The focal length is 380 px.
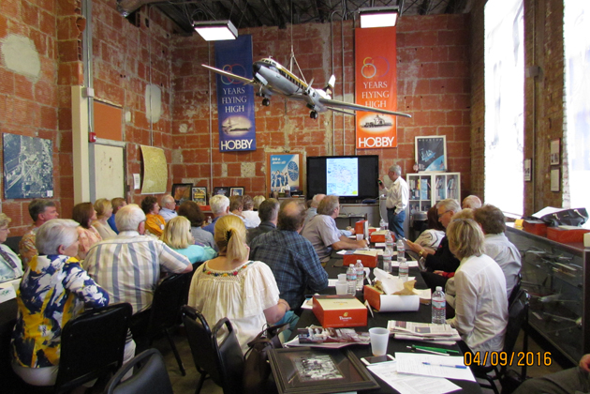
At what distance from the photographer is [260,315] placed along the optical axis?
7.23 ft

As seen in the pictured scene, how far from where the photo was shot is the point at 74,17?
5691mm

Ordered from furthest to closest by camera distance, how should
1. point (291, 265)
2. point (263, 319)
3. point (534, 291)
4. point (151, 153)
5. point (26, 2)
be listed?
1. point (151, 153)
2. point (26, 2)
3. point (534, 291)
4. point (291, 265)
5. point (263, 319)

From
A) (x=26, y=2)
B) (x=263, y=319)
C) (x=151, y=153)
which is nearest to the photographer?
(x=263, y=319)

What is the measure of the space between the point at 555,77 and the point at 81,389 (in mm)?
5449

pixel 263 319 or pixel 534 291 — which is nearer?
pixel 263 319

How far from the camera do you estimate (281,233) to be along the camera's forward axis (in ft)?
9.32

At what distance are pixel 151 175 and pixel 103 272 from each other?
5539 millimetres

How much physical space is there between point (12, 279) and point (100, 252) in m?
1.14

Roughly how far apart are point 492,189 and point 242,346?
6.38 meters

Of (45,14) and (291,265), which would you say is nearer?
(291,265)

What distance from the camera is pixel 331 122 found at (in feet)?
28.3

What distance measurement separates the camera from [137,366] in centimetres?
275

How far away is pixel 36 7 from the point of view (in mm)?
5371

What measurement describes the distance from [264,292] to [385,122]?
6958mm

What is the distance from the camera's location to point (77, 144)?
5.77 metres

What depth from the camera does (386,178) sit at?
8352 millimetres

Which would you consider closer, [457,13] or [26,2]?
[26,2]

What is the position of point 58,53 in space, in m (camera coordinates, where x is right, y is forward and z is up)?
(-3.54, 5.76, 2.15)

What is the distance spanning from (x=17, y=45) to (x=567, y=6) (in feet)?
22.0

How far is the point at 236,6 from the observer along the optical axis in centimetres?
884

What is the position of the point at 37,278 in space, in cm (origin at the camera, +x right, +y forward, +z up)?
(-140, 209, -44)

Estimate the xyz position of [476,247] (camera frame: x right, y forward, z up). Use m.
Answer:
(1.11, 2.35, -0.31)
